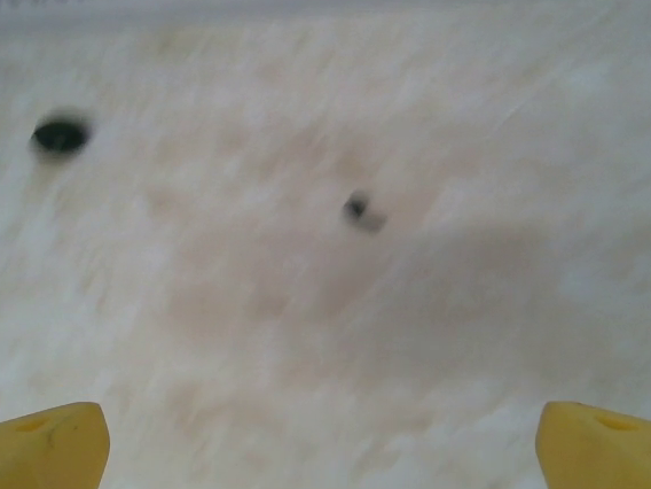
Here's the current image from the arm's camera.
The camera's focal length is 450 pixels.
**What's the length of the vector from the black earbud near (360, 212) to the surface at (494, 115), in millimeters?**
It comes to 146 millimeters.

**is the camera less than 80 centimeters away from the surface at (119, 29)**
yes

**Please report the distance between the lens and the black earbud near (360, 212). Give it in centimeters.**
I'd say 34.0 centimeters.

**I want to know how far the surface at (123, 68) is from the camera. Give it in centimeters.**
Its depth is about 47.9 centimeters.

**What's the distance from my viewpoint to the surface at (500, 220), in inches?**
That's 12.7 inches.

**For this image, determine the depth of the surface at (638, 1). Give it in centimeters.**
Looks like 42.8 centimeters.

